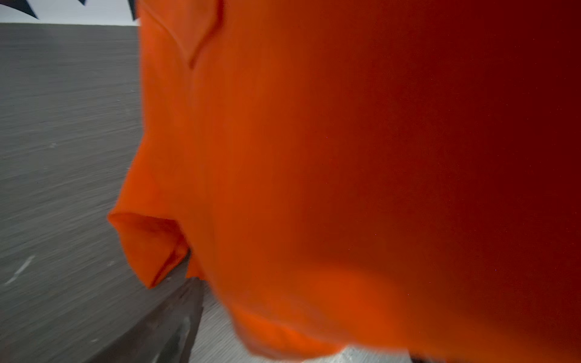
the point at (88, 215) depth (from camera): 0.212 m.
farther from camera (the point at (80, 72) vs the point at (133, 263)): The point at (80, 72).
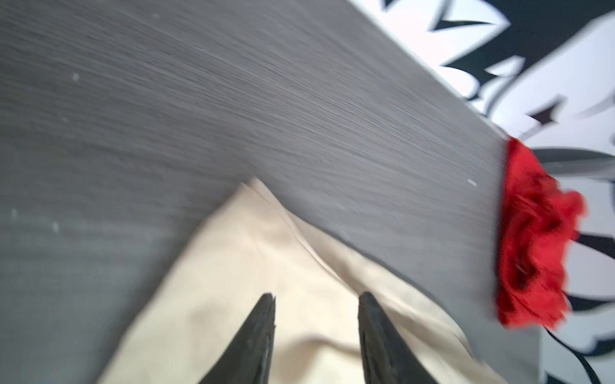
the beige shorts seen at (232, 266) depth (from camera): 0.151 m.
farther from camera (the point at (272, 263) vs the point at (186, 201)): The point at (272, 263).
